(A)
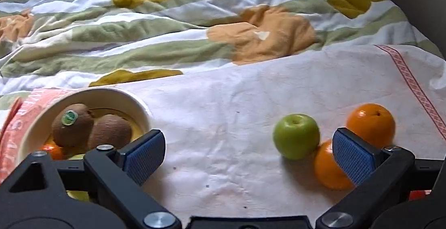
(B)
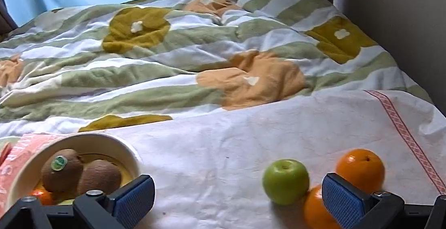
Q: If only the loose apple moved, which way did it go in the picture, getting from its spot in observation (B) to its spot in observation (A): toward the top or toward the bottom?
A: toward the top
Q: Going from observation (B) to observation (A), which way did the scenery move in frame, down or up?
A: up
